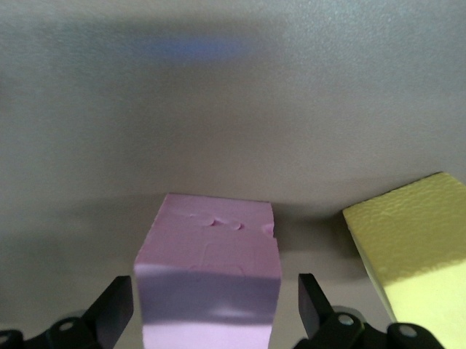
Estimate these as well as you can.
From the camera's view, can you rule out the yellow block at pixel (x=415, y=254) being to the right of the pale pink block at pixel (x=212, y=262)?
no
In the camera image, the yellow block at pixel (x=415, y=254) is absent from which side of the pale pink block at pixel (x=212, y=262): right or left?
left
